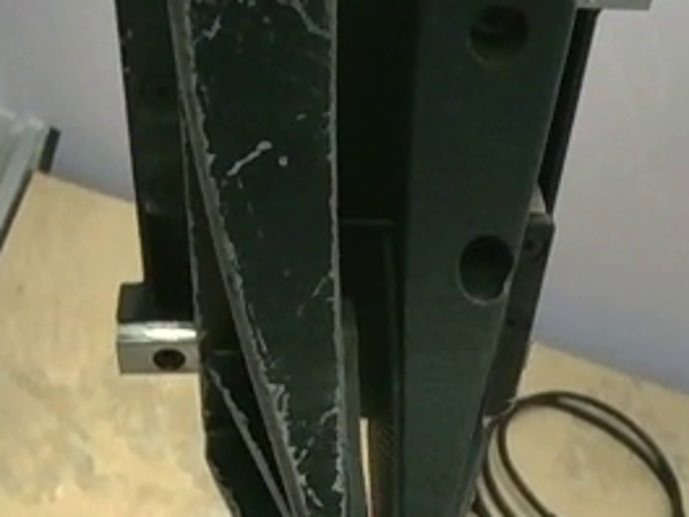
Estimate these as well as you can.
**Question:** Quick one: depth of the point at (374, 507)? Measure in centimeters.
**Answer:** Roughly 16.7 centimeters.

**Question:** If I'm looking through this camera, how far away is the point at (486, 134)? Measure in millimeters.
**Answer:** Roughly 156 millimeters.

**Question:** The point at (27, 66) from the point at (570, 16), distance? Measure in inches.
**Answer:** Roughly 25.1 inches.

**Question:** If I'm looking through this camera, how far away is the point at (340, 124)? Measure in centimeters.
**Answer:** Roughly 16.2 centimeters.

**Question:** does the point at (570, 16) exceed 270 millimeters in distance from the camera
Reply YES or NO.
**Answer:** NO.

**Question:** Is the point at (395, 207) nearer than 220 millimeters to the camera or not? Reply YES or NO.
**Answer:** YES.

